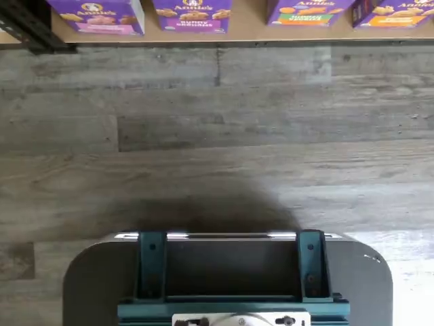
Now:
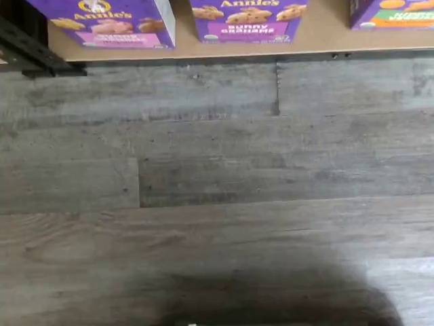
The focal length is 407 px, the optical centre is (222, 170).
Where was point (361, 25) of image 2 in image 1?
[272, 23]
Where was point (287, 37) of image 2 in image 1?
[222, 30]
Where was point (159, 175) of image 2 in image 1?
[132, 128]
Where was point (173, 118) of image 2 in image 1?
[143, 87]
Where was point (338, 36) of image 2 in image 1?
[258, 30]
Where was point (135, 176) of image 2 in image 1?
[115, 129]
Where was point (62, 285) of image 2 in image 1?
[60, 207]
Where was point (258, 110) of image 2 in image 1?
[204, 82]
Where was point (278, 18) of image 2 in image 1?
[213, 18]
